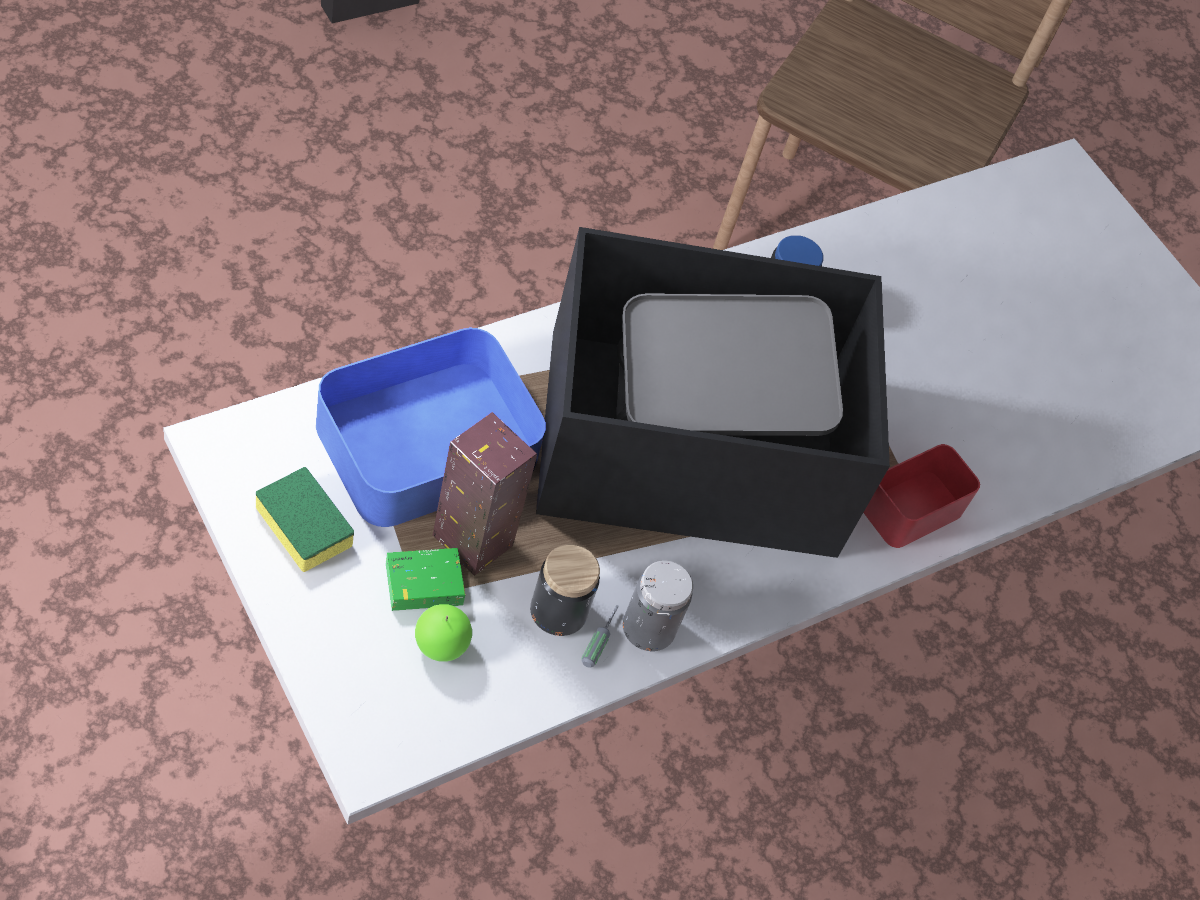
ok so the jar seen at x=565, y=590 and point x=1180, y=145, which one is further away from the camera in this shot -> point x=1180, y=145
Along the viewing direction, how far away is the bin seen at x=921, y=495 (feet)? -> 7.7
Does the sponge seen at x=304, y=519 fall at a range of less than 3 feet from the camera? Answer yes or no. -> no
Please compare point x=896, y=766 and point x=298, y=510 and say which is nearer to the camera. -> point x=298, y=510
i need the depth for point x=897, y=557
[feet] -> 7.5
